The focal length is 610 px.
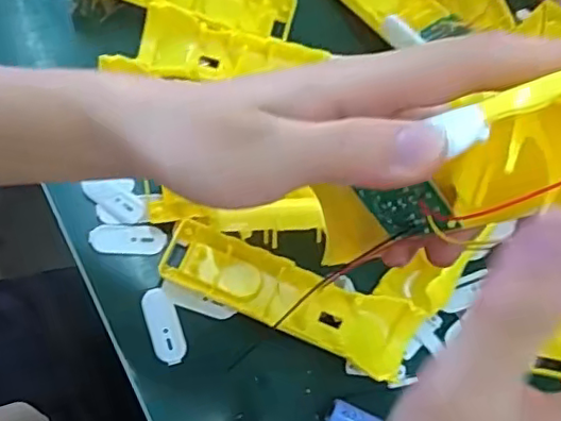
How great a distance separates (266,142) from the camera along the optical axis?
0.667ft

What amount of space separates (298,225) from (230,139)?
0.605ft

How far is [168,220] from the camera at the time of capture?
0.404m

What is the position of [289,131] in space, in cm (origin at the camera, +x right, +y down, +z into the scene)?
(0.1, -2.3, 20.3)

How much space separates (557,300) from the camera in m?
0.157

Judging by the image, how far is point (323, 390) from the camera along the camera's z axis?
1.266 feet

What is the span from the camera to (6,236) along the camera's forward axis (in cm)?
114.0

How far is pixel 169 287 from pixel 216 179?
19.9cm

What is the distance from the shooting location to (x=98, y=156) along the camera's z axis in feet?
0.840

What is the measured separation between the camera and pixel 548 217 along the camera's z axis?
161 mm

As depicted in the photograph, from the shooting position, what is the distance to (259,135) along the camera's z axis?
20.5cm

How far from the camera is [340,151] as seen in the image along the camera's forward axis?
196 millimetres

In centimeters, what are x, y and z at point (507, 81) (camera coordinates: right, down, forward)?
(5.9, -3.3, 19.4)

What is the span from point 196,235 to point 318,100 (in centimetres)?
21.4

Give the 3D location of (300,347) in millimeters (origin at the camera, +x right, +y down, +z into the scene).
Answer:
(11, 89, 397)
